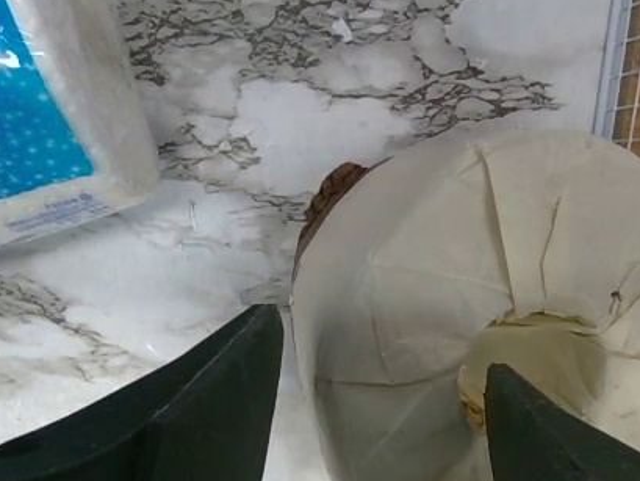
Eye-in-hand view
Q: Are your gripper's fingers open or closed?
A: open
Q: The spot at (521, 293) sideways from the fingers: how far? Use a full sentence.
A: Measured sideways from the fingers, the position of the spot at (521, 293) is 0.034 m to the right.
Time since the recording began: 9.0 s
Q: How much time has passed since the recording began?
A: 9.0 s
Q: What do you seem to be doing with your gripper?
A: reaching for a pale, ring-shaped object
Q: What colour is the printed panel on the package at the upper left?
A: The printed panel is bright blue.
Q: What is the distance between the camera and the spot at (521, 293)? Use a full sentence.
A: The camera depth at the spot at (521, 293) is 0.137 m.
